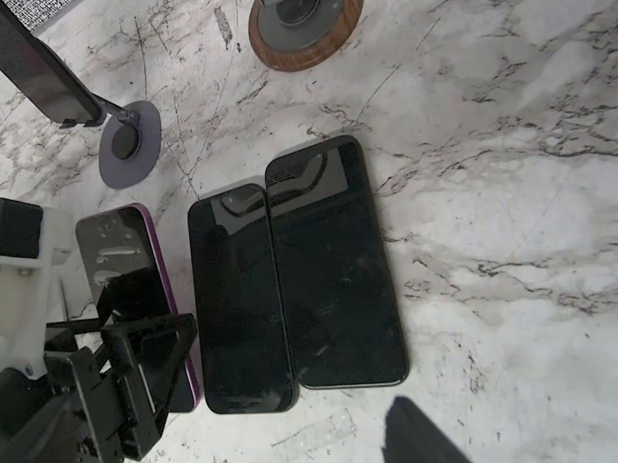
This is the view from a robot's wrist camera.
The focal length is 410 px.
[request] Quick one: depth of the surface at (197,287)? Measure in centimetres. Roughly is fine.
[reply] 30 cm
[request] hey which is further back, the surface at (606,419) or the surface at (86,22)
[reply] the surface at (86,22)
[request] camera distance: the surface at (348,135) less than the surface at (69,431)? Answer yes or no.
[reply] no
[request] Compute the depth of the surface at (609,19) in camera coordinates. Measure in centimetres. Roughly is fine.
[reply] 25 cm
[request] How far from the camera would you say the surface at (289,264) is? Measure in centimetres. Roughly is fine.
[reply] 28 cm
